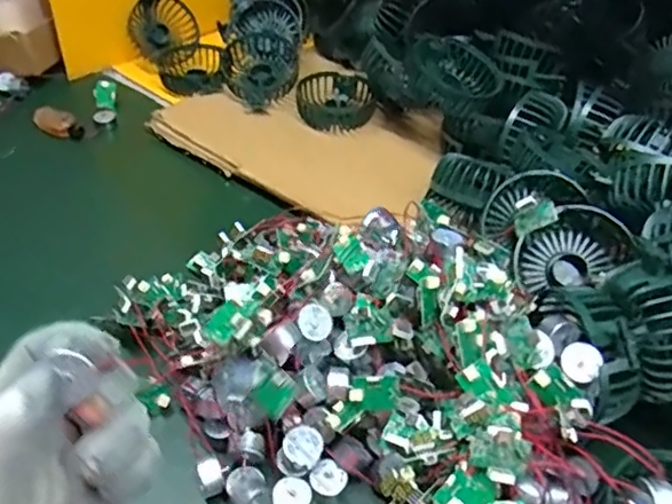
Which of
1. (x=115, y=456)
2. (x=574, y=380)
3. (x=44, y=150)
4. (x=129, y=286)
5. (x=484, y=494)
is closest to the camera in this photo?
(x=115, y=456)

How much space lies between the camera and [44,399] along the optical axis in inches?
9.30

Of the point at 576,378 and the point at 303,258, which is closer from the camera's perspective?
the point at 576,378

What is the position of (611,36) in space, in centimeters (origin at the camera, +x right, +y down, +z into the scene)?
(30.8, -24.1, 73.3)

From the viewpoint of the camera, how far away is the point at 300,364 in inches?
16.61

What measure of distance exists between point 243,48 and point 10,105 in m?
0.278

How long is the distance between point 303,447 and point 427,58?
43.8 cm

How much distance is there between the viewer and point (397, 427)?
0.368 meters

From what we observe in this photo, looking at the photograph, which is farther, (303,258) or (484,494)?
(303,258)

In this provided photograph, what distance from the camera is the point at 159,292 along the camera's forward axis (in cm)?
51.2

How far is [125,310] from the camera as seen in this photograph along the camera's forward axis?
18.95 inches

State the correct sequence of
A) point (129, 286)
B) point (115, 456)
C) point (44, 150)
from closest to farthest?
point (115, 456), point (129, 286), point (44, 150)

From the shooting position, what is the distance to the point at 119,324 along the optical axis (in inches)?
19.10

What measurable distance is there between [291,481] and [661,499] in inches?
8.16

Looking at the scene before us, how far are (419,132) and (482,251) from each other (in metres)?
0.336

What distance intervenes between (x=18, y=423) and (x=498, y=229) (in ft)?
1.300

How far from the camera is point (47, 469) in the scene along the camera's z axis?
0.243 metres

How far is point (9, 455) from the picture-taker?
228 mm

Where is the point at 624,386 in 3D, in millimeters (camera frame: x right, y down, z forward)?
(169, 79, 384)

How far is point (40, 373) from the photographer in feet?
0.773

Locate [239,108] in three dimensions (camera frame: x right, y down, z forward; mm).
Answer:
(-110, -164, 750)

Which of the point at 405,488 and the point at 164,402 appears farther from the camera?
the point at 164,402

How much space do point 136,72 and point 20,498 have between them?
2.444 feet
